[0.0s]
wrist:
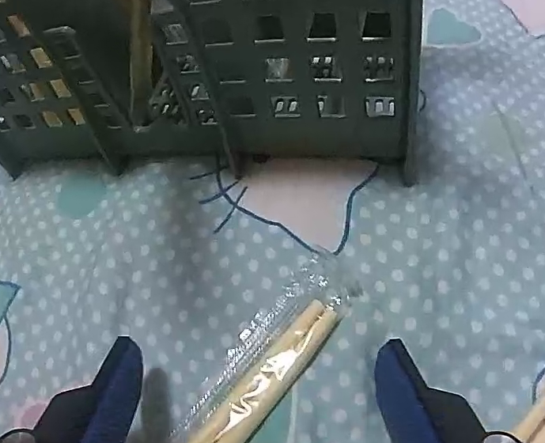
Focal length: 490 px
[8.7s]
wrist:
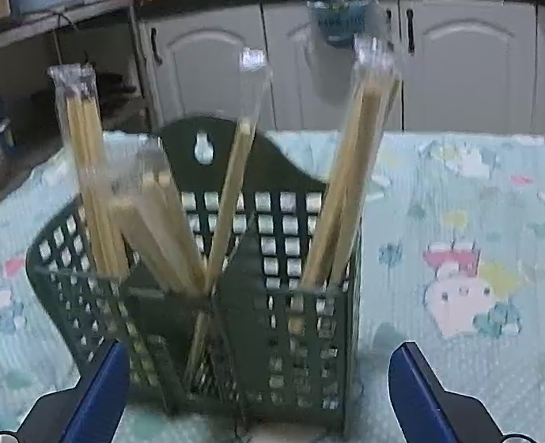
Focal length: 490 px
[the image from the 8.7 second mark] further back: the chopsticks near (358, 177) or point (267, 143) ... point (267, 143)
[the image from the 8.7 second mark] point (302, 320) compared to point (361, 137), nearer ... point (361, 137)
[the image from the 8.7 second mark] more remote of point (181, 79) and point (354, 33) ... point (181, 79)
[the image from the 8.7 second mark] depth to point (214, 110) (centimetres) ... 159.1
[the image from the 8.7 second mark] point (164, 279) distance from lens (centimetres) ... 21.4
